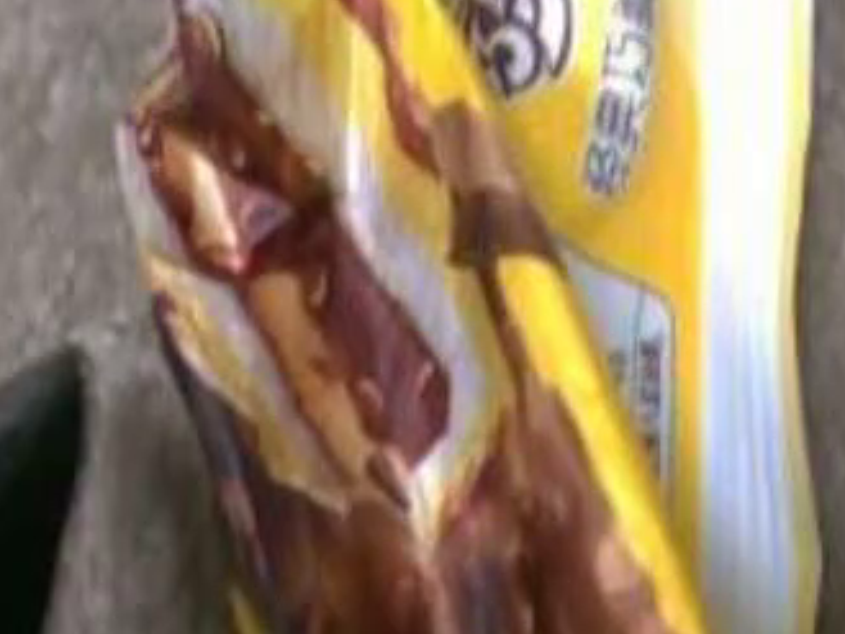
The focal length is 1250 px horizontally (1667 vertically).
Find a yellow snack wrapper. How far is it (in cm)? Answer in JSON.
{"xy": [486, 342], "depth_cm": 9.9}
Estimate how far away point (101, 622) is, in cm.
13.0
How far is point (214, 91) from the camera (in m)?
0.106
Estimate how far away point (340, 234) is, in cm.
10.4
